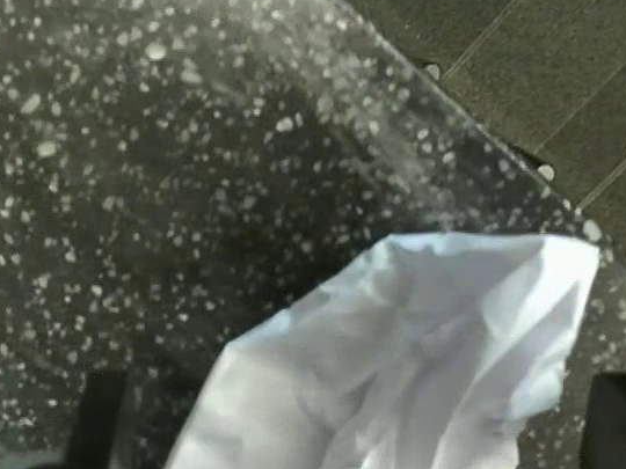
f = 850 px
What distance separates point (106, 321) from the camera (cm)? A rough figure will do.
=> 19 cm
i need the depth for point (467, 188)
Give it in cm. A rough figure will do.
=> 19 cm
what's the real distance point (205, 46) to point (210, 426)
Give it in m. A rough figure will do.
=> 0.09 m
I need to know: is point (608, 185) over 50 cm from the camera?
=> yes
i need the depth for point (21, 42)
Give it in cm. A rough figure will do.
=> 18 cm
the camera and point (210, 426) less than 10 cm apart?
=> no
